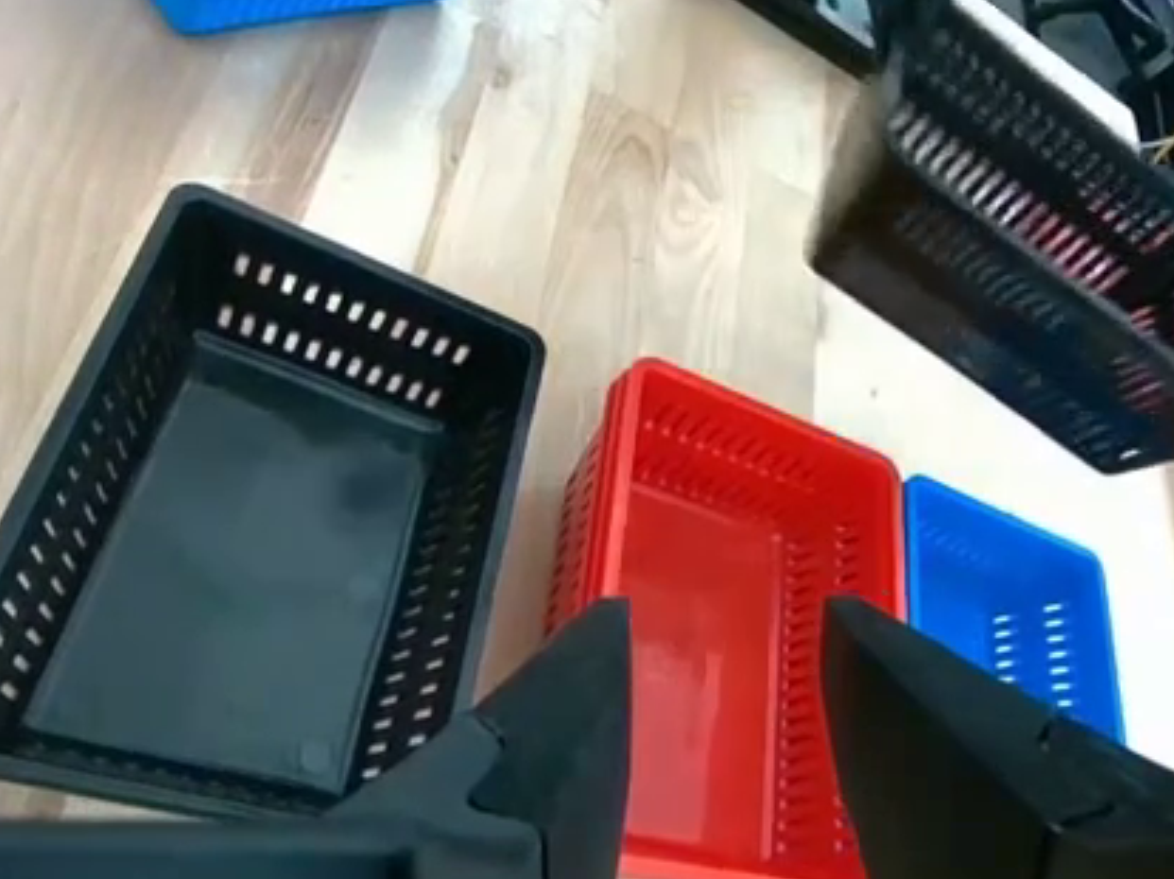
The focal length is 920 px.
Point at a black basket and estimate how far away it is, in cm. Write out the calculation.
Position in the image: (208, 653)
Endpoints: (141, 804), (378, 264)
Apparent size = sqrt((378 - 141)**2 + (804 - 264)**2) = 590 px
Actual size ~ 15.1 cm
Depth = focal length * actual size / apparent size = 920 * 15.1 / 590 = 23.5 cm
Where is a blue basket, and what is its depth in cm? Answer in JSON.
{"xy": [1008, 585], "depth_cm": 39.9}
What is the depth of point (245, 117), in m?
0.331
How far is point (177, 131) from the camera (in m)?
0.316
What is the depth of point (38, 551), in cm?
21.1
